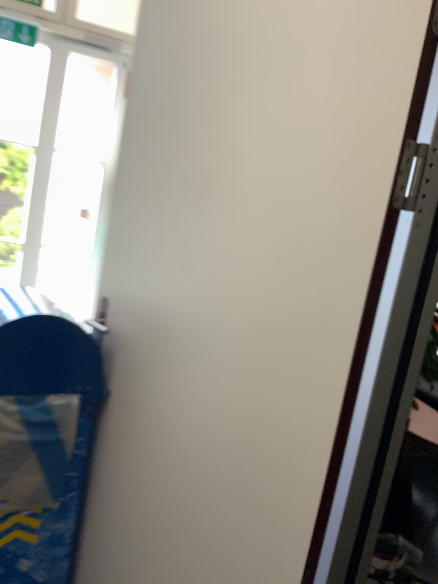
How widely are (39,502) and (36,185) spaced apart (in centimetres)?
306

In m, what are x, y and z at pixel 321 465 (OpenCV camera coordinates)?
(0.19, 0.33, 0.93)

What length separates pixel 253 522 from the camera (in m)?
1.04

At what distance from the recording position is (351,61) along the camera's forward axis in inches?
36.1

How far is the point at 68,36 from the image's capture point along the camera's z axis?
382 centimetres

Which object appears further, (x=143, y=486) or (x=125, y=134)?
(x=125, y=134)

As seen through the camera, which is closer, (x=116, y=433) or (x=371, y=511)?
(x=371, y=511)

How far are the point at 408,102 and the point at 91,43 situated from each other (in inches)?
146

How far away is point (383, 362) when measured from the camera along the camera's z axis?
941mm

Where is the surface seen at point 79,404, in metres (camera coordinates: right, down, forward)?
(-0.41, 0.33, 1.45)

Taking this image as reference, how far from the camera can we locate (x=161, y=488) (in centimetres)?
128

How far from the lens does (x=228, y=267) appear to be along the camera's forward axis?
1.13 m

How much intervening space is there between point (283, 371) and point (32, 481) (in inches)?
34.3

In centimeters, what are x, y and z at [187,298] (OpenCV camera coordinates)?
(-8, 2, 123)

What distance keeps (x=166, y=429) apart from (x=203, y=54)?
95 centimetres

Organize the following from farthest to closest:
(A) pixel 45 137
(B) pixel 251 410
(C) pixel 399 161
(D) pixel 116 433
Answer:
(A) pixel 45 137, (D) pixel 116 433, (B) pixel 251 410, (C) pixel 399 161

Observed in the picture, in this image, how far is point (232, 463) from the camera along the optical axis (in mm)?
1096

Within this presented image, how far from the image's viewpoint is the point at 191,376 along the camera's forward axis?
3.96 feet

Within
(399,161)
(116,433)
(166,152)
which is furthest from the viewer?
(116,433)

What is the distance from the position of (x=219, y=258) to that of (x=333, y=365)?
1.26 feet

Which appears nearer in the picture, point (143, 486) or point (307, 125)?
point (307, 125)

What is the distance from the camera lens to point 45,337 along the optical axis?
1.35 metres

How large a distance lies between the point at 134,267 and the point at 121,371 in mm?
311
